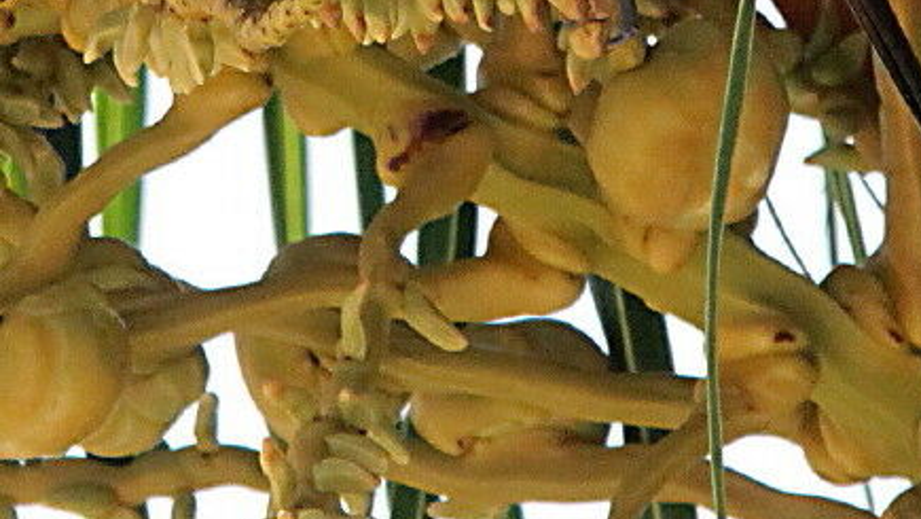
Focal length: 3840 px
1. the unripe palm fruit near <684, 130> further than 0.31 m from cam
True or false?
true
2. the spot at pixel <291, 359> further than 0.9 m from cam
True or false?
false
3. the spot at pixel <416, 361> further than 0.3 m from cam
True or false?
true
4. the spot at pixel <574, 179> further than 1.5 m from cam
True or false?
false
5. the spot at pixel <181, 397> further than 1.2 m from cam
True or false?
false
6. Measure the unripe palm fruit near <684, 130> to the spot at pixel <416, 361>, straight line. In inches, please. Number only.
2.3
